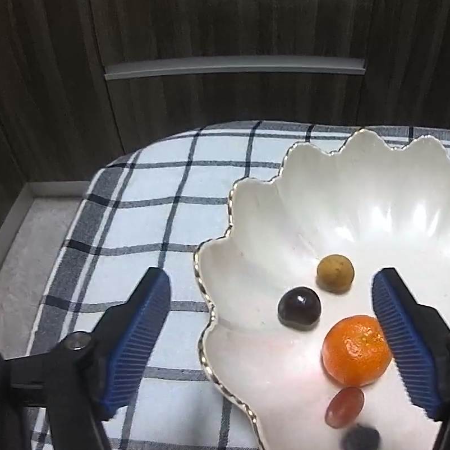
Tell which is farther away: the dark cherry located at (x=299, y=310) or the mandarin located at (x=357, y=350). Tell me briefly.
That would be the dark cherry.

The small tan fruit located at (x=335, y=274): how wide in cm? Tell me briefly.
Something like 2.8 centimeters.

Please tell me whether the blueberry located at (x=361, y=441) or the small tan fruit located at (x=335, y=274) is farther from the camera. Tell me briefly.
The more distant is the small tan fruit.

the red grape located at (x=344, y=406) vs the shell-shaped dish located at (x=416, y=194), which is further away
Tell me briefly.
The shell-shaped dish is the more distant one.

